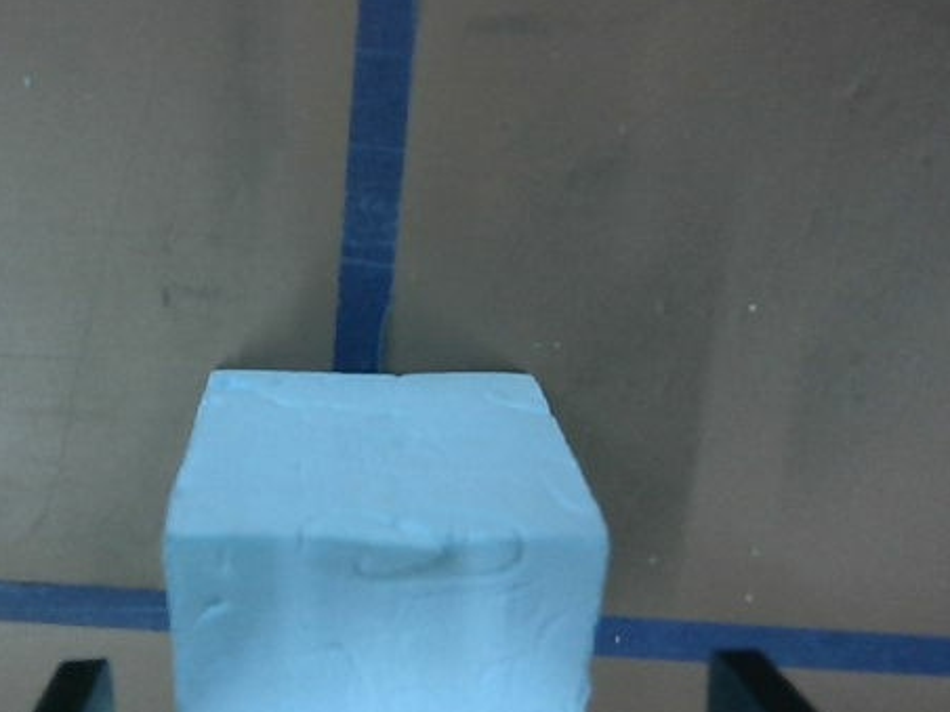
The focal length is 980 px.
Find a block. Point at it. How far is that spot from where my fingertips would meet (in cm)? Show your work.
Where the fingertips would meet: pixel (404, 675), depth ~ 16.0 cm
Block: pixel (379, 597), depth ~ 13.2 cm
Forward = object depth - fingertip depth = 13.2 - 16.0 = -2.8 cm
Right of the fingertips ~ -0.5 cm
Down from the fingertips ~ -2.1 cm
Straight-line distance = sqrt(forward**2 + right**2 + down**2) = sqrt((-2.8)**2 + (-0.5)**2 + (-2.1)**2) = 3.5 cm
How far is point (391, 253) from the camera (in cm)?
17.7
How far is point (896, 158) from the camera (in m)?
0.171
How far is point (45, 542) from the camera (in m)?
0.197
